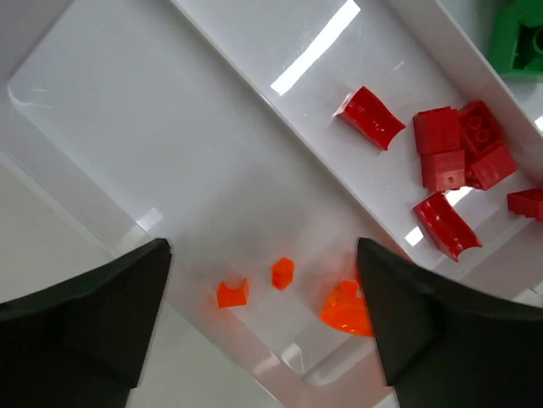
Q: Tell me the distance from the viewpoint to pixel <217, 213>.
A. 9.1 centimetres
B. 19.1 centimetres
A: B
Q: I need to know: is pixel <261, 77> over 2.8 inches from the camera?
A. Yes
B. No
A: A
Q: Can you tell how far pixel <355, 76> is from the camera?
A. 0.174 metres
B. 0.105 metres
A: A
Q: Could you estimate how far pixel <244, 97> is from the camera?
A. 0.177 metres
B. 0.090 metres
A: A
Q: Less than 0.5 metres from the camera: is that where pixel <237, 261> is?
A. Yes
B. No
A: A
